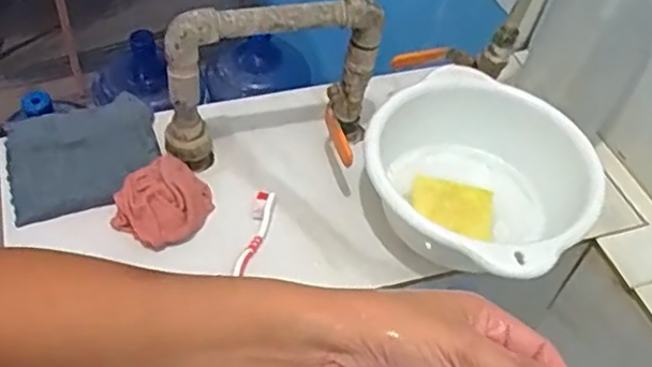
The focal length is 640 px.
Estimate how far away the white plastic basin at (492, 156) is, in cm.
58.5
